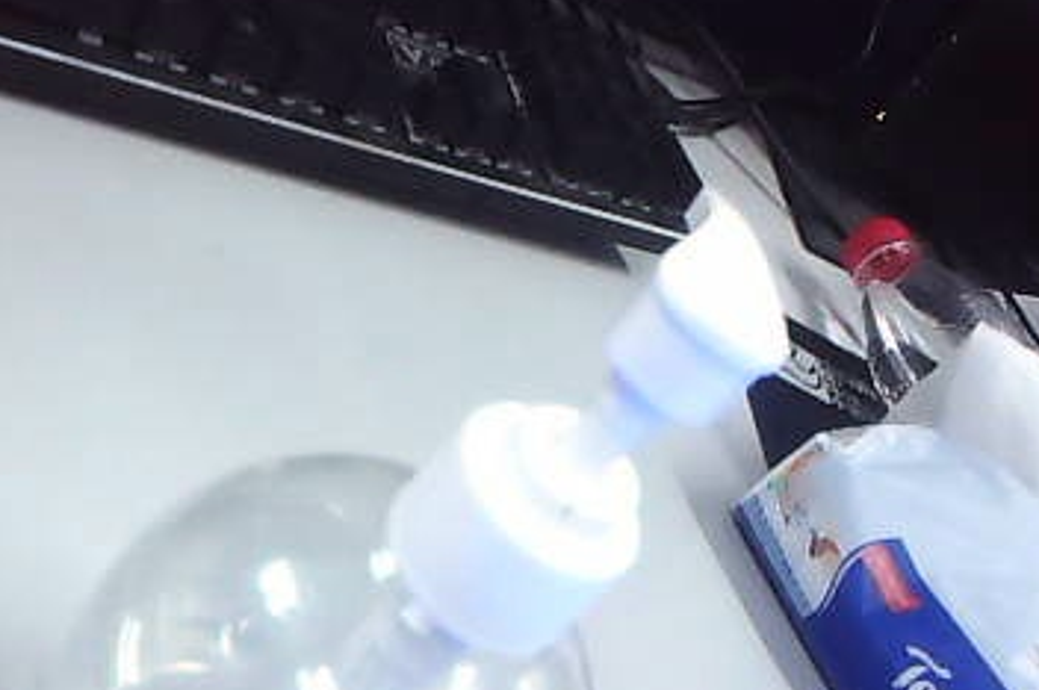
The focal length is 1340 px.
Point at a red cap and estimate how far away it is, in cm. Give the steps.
Position in the image: (884, 246)
Edge pixels: (846, 268), (909, 236)
Size in the image = sqrt((909 - 846)**2 + (268 - 236)**2) = 71 px
Actual size ~ 3.0 cm
Distance = focal length * actual size / size in the image = 1340 * 3.0 / 71 = 56.6 cm
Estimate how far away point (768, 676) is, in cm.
41.3
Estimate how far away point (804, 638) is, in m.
0.430
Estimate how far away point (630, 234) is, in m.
0.508
